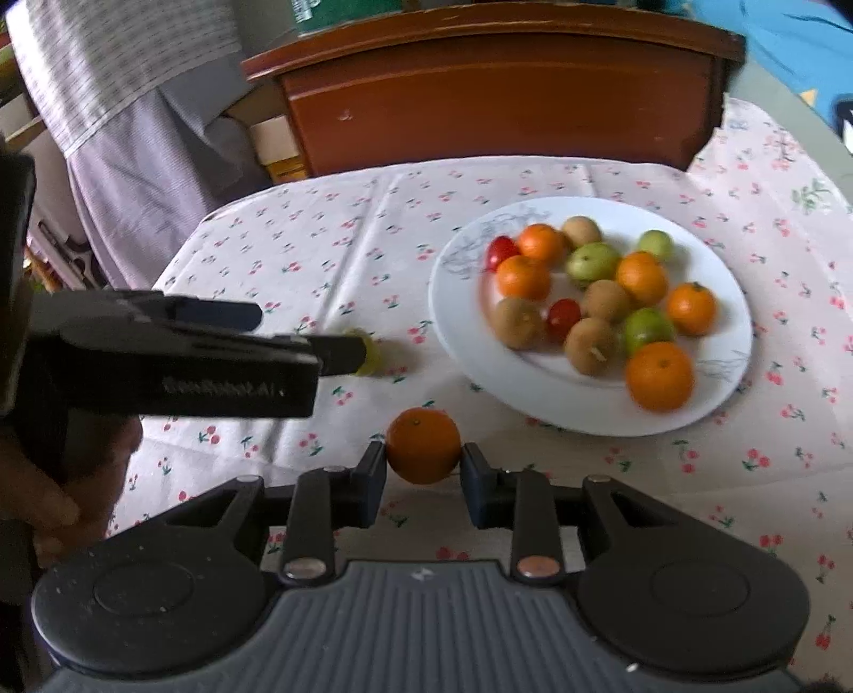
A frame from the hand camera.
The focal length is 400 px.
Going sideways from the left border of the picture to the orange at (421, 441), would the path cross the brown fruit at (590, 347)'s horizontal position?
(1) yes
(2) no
(2) no
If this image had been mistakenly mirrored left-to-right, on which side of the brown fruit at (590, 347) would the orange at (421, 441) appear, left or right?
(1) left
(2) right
(2) right
